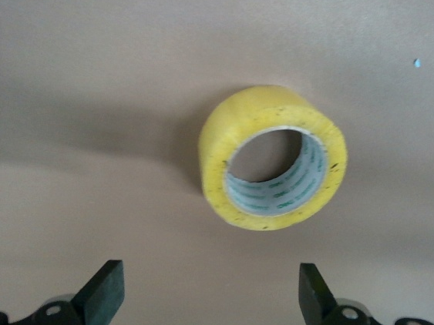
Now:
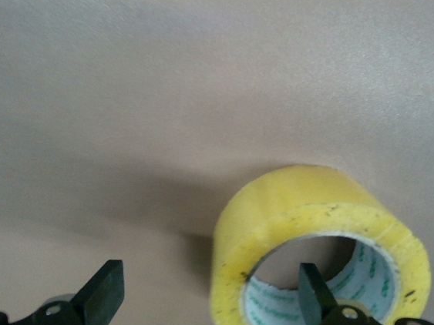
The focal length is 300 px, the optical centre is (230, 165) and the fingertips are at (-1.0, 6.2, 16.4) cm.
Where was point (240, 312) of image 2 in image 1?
[224, 190]
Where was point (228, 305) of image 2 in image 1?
[215, 185]
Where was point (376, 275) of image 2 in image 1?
[314, 159]
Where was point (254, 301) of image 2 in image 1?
[232, 188]
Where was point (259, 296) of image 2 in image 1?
[235, 186]
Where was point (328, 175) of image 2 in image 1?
[279, 89]
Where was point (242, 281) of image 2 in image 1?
[224, 167]
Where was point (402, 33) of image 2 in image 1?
out of view
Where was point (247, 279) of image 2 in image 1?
[227, 166]
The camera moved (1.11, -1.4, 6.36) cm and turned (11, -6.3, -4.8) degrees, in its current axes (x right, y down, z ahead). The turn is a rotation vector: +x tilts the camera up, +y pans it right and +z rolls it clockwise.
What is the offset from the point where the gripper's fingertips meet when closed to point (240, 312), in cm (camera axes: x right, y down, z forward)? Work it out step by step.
Same point in image 1: (224, 190)
Lens distortion: small
Without the rotation = (224, 190) rotated by (-11, 6.3, 4.8) degrees = (253, 251)
Disparity in y = 251 − 312 = -61 px
Pixels from centre = 251 − 165 = 86 px
Depth = (focal length × move down − pixels from centre × move ahead) ÷ disparity = (300 × (-1.4) − 86 × 6.36) ÷ (-61) = (-420 − 546.96) ÷ (-61) = -966.96 ÷ (-61) = 15.9 cm
Right of the camera = (x − centre x) × depth ÷ focal length = (240 − 230) × 15.9 ÷ 300 = 0.5 cm
Down from the camera = (y − centre y) × depth ÷ focal length = (312 − 165) × 15.9 ÷ 300 = 7.8 cm
Offset = (right, down, depth) − fingertips = (0.5, 7.8, 15.9) − (-1.0, 6.2, 16.4) = (1.5, 1.6, -0.5) cm
Is that point where the fingertips would close? maybe
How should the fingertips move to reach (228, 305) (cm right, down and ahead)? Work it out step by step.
Same point in image 1: (215, 185)
Lens distortion: small
Without the rotation = (215, 185) rotated by (-11, 6.3, 4.8) degrees = (244, 244)
Disparity in y = 244 − 305 = -61 px
Pixels from centre = 244 − 165 = 79 px
Depth = (focal length × move down − pixels from centre × move ahead) ÷ disparity = (300 × (-1.4) − 79 × 6.36) ÷ (-61) = (-420 − 502.44) ÷ (-61) = -922.44 ÷ (-61) = 15.1 cm
Right of the camera = (x − centre x) × depth ÷ focal length = (228 − 230) × 15.1 ÷ 300 = -0.1 cm
Down from the camera = (y − centre y) × depth ÷ focal length = (305 − 165) × 15.1 ÷ 300 = 7.0 cm
Offset = (right, down, depth) − fingertips = (-0.1, 7.0, 15.1) − (-1.0, 6.2, 16.4) = (0.9, 0.8, -1.3) cm
Is that point where the fingertips would close? yes
